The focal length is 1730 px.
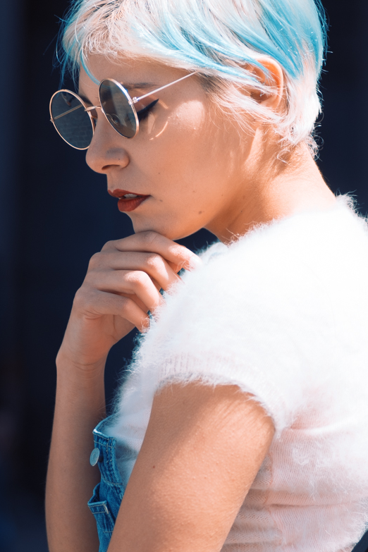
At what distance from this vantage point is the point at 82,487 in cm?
210

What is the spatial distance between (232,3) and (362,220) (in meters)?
0.30

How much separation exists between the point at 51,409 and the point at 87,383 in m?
11.2

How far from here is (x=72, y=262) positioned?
45.8 ft

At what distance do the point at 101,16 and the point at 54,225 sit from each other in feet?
39.8

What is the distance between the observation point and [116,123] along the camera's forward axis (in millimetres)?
1959

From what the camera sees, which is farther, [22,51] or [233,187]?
[22,51]

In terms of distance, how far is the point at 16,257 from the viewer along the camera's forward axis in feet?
46.1

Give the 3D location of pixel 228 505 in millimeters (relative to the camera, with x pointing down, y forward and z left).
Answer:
(237, 1780, -46)

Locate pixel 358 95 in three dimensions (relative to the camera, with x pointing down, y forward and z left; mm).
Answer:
(-1783, 17296, -1731)

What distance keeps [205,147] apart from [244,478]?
0.40 m

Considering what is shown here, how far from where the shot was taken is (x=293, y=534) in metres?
1.92

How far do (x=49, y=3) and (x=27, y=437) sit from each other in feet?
12.0

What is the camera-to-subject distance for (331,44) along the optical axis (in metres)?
16.9

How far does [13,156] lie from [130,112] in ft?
35.9

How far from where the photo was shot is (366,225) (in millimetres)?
2072

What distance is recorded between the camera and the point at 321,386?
6.09 ft

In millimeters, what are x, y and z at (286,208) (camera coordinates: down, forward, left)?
(-78, 2017, -119)

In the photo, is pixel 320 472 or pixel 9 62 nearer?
pixel 320 472

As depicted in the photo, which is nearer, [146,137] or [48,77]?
[146,137]

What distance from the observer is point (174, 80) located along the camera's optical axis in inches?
76.2
